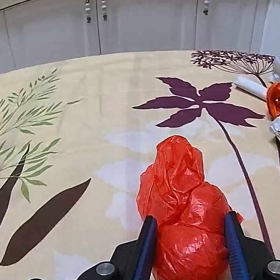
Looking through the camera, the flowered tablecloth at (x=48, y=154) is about 0.22 meters away.
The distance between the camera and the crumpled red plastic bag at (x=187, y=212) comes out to 0.11 meters.
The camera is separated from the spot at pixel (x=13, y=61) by 1.04 meters.
